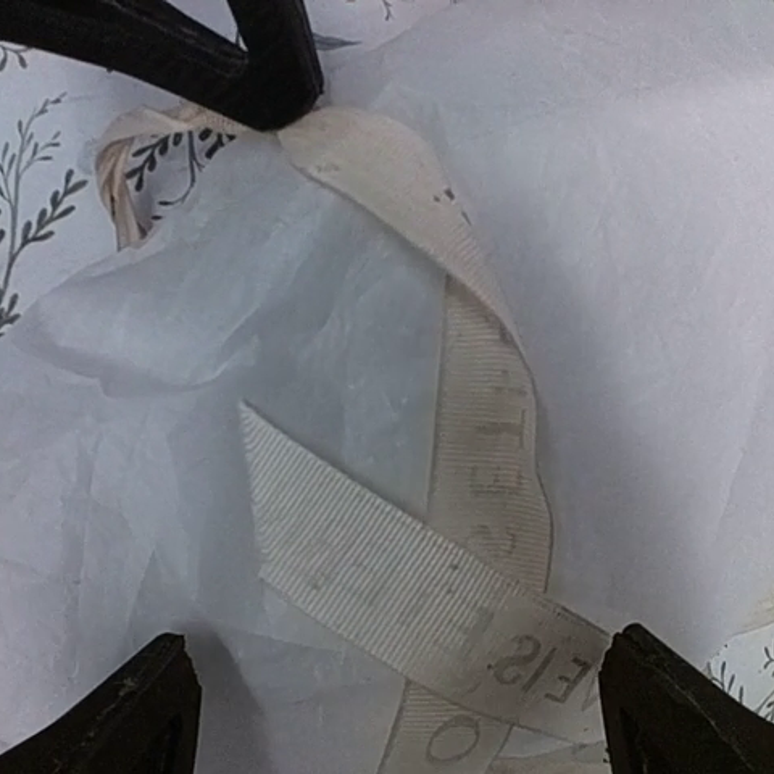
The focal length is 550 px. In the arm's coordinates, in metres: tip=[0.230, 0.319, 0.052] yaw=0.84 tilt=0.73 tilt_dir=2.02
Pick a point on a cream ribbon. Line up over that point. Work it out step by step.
Cream ribbon: at (439, 595)
Where the gripper would land: (400, 664)
Offset right in the picture ≈ 0.004 m
Offset up in the picture ≈ 0.015 m
Picture right, in the arm's axes = (cos(yaw), sin(yaw)) = (cos(0.84), sin(0.84)) = (0.667, 0.745)
Picture up, in the arm's axes = (-sin(yaw), cos(yaw)) = (-0.745, 0.667)
Move = offset right × picture right + offset up × picture up = 0.004 × (0.667, 0.745) + 0.015 × (-0.745, 0.667) = (-0.009, 0.013) m
Goal = tip + move = (0.230, 0.319) + (-0.009, 0.013) = (0.221, 0.332) m
Length of the move = √((-0.009)² + 0.013²) = 0.016 m
Lined up before the move (within 0.02 m)? 0.016 < 0.02, so yes
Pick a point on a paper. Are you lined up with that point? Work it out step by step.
Paper: at (665, 168)
Where the gripper would land: (400, 664)
Offset right in the picture ≈ 0.047 m
Offset up in the picture ≈ 0.093 m
Picture right, in the arm's axes = (cos(yaw), sin(yaw)) = (cos(0.84), sin(0.84)) = (0.667, 0.745)
Picture up, in the arm's axes = (-sin(yaw), cos(yaw)) = (-0.745, 0.667)
Move = offset right × picture right + offset up × picture up = 0.047 × (0.667, 0.745) + 0.093 × (-0.745, 0.667) = (-0.038, 0.097) m
Goal = tip + move = (0.230, 0.319) + (-0.038, 0.097) = (0.192, 0.416) m
Length of the move = √((-0.038)² + 0.097²) = 0.104 m
Lined up (within 0.02 m)? 0.104 ≥ 0.02, so no
